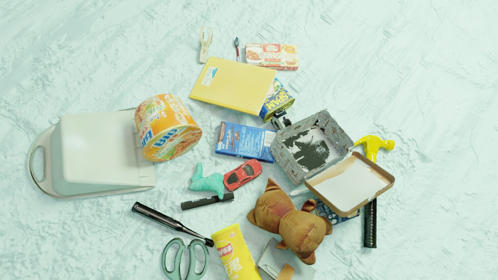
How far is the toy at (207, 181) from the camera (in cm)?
88.4
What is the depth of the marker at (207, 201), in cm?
87.9
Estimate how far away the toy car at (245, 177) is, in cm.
90.1
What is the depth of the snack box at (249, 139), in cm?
93.7
